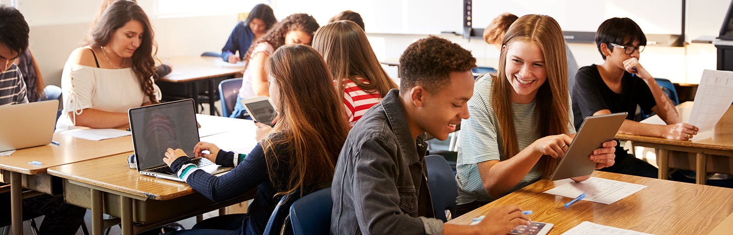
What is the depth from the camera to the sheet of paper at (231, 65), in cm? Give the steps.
Edges: (213, 62), (244, 65)
True span across the view ≈ 28.8 cm
Span in pixels = √((244 − 213)² + (65 − 62)²) = 31 px
Focal length ≈ 670 px
Distance = focal length × true span / span in pixels = 670 × 28.8 / 31 = 622.5 cm
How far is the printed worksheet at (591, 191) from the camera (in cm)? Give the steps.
Edges: (543, 192), (646, 186)
True span across the view ≈ 30.7 cm
Span in pixels = √((646 − 543)² + (192 − 186)²) = 103 px
Distance = focal length × true span / span in pixels = 670 × 30.7 / 103 = 199.7 cm
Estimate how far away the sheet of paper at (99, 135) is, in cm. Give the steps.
Edges: (59, 133), (130, 135)
True span across the view ≈ 32.6 cm
Span in pixels = √((130 − 59)² + (135 − 133)²) = 71 px
Distance = focal length × true span / span in pixels = 670 × 32.6 / 71 = 307.6 cm
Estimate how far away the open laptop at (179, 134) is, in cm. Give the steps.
Edges: (135, 167), (229, 167)
True span across the view ≈ 33.6 cm
Span in pixels = 229 − 135 = 94 px
Distance = focal length × true span / span in pixels = 670 × 33.6 / 94 = 239.5 cm
